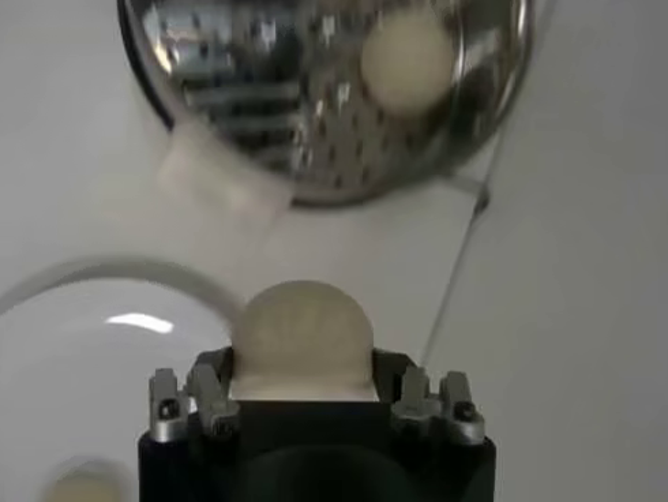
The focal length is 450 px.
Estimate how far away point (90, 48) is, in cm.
45.0
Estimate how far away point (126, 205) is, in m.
0.456
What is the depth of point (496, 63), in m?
0.357
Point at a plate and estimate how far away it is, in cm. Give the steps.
Pixel: (40, 412)
Endpoints: (72, 284), (72, 467)
Apparent size = 467 - 284 = 183 px
Actual size ≈ 18.1 cm
Depth = focal length * actual size / apparent size = 450 * 18.1 / 183 = 44.5 cm
